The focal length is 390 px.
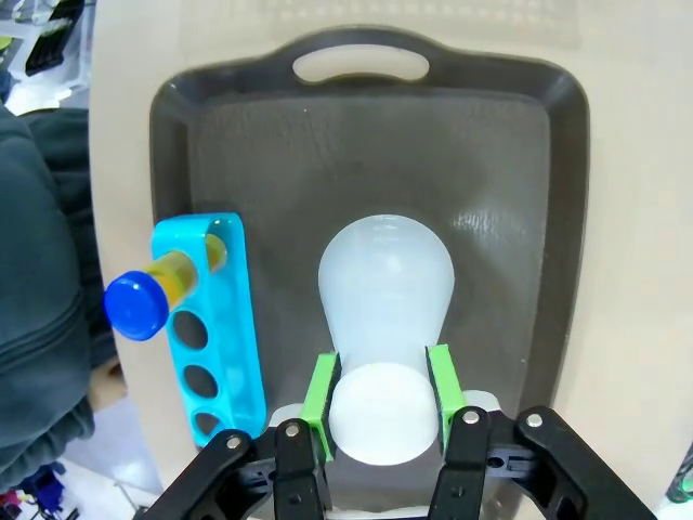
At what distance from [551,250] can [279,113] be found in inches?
8.04

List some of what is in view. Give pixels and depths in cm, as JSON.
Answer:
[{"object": "blue four-hole rack", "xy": [207, 326], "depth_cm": 23.3}, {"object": "black tray", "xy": [541, 217], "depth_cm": 24.1}, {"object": "translucent white conical flask", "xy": [387, 284], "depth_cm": 17.8}]

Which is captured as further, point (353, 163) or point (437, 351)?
point (353, 163)

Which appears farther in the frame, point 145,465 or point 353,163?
point 145,465

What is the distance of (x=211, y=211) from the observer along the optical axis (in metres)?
0.27

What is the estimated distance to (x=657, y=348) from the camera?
0.842 ft

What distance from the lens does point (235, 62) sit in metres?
0.22

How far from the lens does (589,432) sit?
0.28m

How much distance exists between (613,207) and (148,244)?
0.36 m

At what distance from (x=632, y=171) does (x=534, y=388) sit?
0.18m

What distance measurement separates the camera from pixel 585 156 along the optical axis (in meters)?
0.20

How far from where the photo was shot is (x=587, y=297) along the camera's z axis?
0.26 meters

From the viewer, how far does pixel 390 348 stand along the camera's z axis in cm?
14.1

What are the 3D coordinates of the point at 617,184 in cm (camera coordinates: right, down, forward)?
(19.1, -5.8, 23.1)

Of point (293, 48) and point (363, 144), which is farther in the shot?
point (363, 144)

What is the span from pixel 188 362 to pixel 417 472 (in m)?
0.22

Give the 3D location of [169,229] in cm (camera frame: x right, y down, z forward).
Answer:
(-11.2, -2.3, 22.7)

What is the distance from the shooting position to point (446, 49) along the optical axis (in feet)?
0.65
